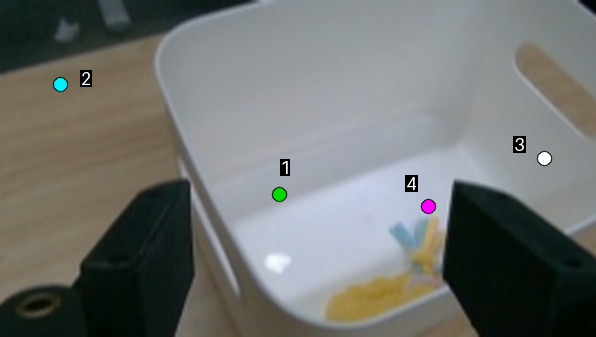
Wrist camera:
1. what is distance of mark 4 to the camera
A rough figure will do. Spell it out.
Three hundred seventy-six millimetres.
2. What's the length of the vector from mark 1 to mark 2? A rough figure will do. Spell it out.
Two hundred fifteen millimetres.
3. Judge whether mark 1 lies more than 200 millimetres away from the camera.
Yep.
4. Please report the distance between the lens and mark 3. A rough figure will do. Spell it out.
Three hundred fifty-three millimetres.
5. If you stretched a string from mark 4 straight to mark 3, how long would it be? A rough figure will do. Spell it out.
Eighty-eight millimetres.
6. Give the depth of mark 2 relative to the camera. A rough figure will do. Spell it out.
Four hundred two millimetres.
